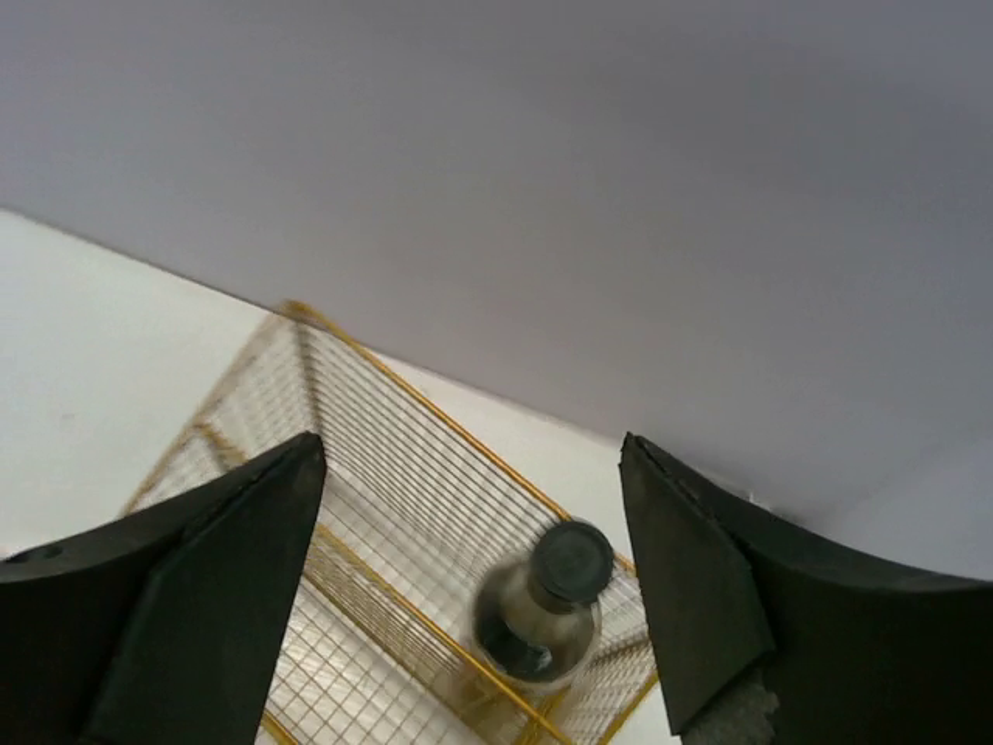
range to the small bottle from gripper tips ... 167 mm.
